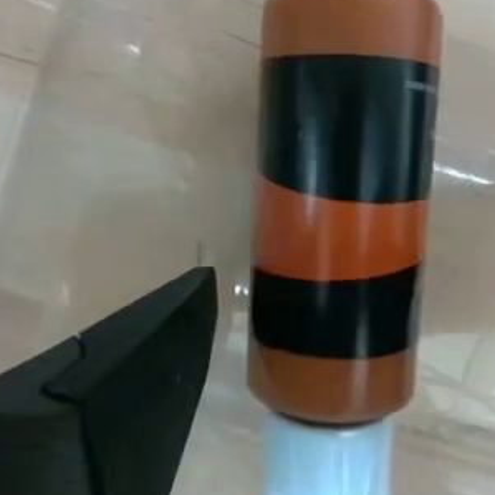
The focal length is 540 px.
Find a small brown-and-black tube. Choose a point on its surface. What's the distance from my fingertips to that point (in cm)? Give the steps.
Where the fingertips would meet: at (379, 296), depth ≈ 10.9 cm
Small brown-and-black tube: at (353, 32), depth ≈ 8.8 cm
Forward = object depth - fingertip depth = 8.8 - 10.9 = -2.1 cm
Right of the fingertips ≈ -0.6 cm
Down from the fingertips ≈ -4.6 cm
Total distance = √(forward² + right² + down²) = √((-2.1)² + (-0.6)² + (-4.6)²) = 5.1 cm
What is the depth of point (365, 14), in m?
0.09
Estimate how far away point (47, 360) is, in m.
0.07
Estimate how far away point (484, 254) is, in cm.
12.7
